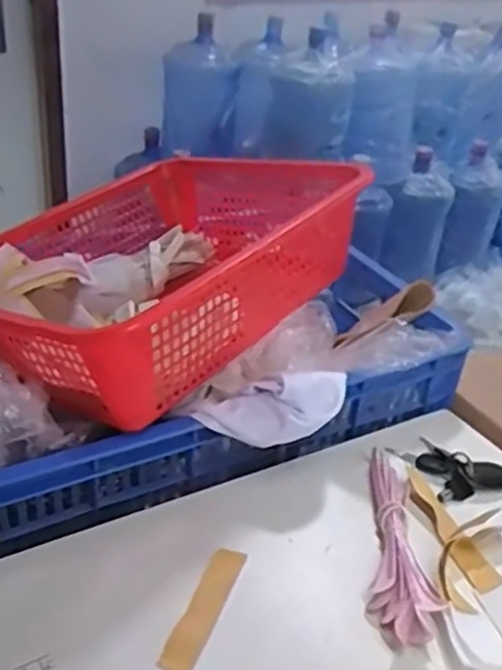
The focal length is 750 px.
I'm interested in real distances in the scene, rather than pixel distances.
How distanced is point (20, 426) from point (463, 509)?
0.40 m

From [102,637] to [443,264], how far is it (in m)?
2.27

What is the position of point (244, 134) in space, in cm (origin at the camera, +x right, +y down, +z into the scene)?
(-2.1, -61.2, 227.5)

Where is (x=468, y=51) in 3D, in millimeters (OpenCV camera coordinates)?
(699, -913, 2419)

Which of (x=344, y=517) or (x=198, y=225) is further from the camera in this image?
(x=198, y=225)

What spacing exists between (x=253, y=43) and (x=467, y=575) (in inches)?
76.86

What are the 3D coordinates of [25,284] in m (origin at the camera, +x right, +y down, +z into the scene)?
(-0.207, -0.047, 0.682)

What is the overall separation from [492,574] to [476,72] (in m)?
2.08

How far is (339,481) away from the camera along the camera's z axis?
70.4cm

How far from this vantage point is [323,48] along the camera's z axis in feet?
6.99

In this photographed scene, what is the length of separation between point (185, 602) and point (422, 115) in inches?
80.44

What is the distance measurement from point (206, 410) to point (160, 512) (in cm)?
9.8

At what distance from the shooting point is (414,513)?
65.5cm

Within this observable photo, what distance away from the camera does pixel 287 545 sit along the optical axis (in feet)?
2.07

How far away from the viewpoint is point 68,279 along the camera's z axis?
752mm

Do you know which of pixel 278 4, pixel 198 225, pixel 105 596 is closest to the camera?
pixel 105 596

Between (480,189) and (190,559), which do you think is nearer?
(190,559)

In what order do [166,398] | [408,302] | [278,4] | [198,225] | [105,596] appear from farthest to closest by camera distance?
[278,4] > [198,225] > [408,302] > [166,398] > [105,596]

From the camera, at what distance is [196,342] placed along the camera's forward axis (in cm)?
63.8

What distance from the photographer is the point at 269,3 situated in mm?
2226

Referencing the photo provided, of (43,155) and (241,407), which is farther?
(43,155)

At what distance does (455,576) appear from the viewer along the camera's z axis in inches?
24.15

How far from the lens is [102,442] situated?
62.5 centimetres
